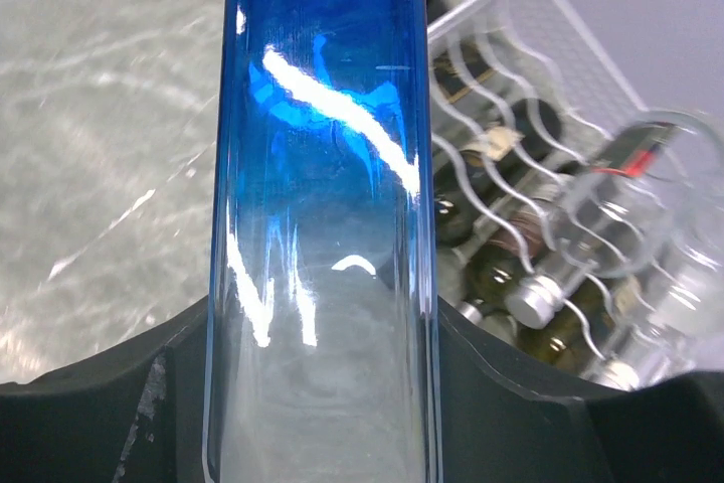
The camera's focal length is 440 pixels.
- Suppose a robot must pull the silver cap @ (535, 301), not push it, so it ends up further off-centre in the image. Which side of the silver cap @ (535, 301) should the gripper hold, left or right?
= right
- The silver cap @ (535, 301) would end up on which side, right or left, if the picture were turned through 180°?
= left
